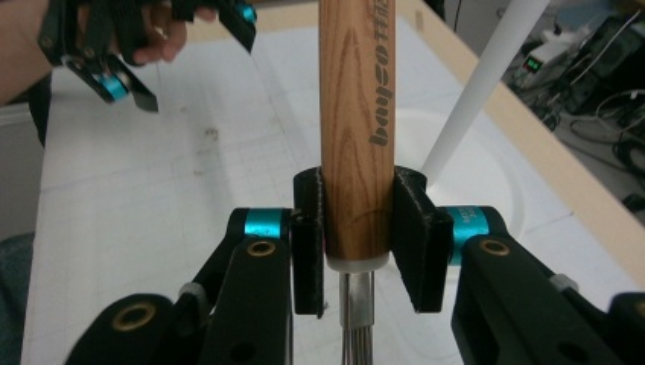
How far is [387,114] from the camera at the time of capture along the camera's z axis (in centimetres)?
8.6

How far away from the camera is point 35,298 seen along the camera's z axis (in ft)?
0.859

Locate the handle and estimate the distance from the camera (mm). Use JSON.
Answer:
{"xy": [355, 114], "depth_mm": 83}

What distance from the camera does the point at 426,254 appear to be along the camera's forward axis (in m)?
0.068

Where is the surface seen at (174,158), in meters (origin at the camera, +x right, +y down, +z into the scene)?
(-0.156, -0.024, 0.349)

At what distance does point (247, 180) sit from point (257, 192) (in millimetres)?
19

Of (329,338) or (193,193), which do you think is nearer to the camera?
(329,338)

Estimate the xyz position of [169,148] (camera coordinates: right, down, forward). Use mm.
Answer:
(-165, -36, 356)

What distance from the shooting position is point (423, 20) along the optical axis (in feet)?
1.851

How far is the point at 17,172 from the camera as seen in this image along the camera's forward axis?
3.462 ft

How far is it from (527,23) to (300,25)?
400 millimetres

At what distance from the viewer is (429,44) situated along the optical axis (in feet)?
1.710

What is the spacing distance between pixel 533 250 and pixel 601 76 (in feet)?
4.436

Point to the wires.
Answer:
(358, 347)

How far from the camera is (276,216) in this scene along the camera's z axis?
7.6cm

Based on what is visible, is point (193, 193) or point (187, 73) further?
point (187, 73)

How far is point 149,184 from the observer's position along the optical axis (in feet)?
1.078

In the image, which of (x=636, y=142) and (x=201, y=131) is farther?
(x=636, y=142)

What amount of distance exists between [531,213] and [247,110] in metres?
0.334
